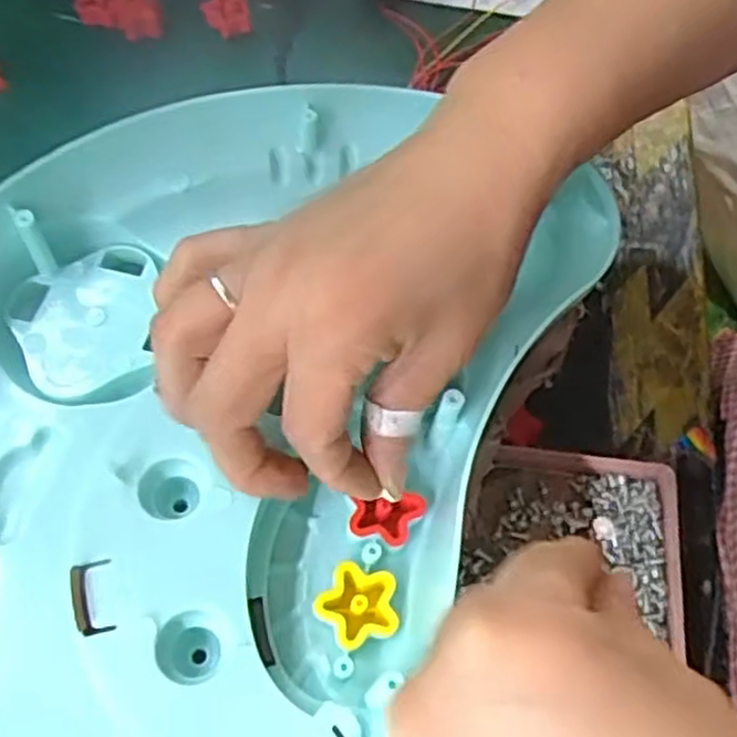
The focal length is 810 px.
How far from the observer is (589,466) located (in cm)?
31.7

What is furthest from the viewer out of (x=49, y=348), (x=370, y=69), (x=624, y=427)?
(x=370, y=69)

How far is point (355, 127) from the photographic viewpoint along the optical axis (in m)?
0.32

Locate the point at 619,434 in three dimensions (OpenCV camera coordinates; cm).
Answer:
(10.4, 2.7, 33.7)

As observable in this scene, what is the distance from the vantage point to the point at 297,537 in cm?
27.8

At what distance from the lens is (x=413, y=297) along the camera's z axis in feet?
0.72

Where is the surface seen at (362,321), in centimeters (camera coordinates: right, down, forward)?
(-0.2, -1.2, 21.4)

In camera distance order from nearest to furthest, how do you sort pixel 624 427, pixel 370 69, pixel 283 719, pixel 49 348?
pixel 283 719
pixel 49 348
pixel 624 427
pixel 370 69

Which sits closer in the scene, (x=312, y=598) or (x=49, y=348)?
(x=312, y=598)

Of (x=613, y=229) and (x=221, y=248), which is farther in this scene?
(x=613, y=229)

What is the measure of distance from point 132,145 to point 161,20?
0.526ft

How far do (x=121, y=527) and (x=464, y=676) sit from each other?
0.15m

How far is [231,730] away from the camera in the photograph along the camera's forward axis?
0.23 metres

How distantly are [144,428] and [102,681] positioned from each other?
0.263 feet

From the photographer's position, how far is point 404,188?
0.23m

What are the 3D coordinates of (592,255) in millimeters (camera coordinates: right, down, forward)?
(81, -41, 296)

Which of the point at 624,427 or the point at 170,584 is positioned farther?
the point at 624,427

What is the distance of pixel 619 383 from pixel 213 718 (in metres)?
0.21

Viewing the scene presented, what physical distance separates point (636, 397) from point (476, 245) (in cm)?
15.0

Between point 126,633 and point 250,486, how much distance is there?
0.06 metres

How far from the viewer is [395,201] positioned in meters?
0.23

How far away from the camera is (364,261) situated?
21.4 cm

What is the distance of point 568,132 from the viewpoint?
0.24 meters
